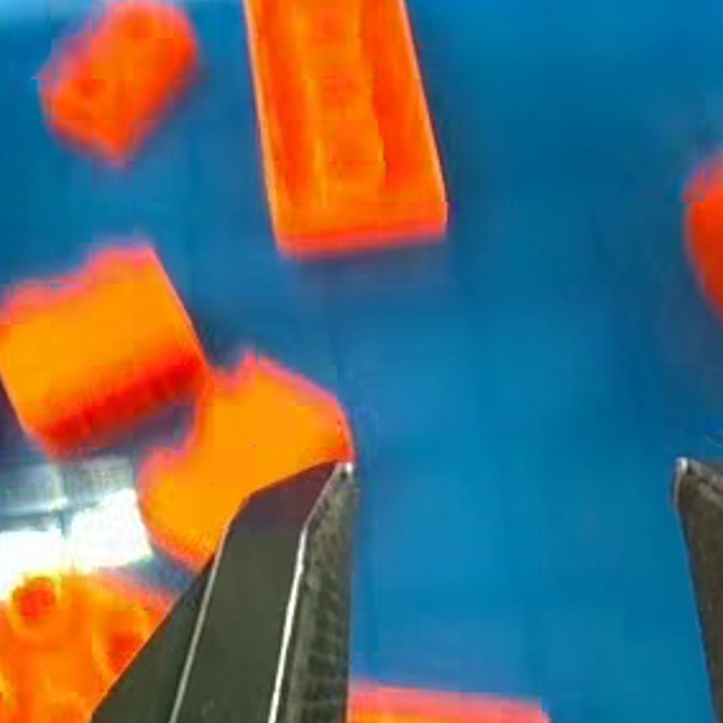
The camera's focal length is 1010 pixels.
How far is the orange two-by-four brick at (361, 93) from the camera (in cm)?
20.1
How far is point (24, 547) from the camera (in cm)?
18.1
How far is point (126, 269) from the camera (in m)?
0.186
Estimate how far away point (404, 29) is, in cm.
20.7
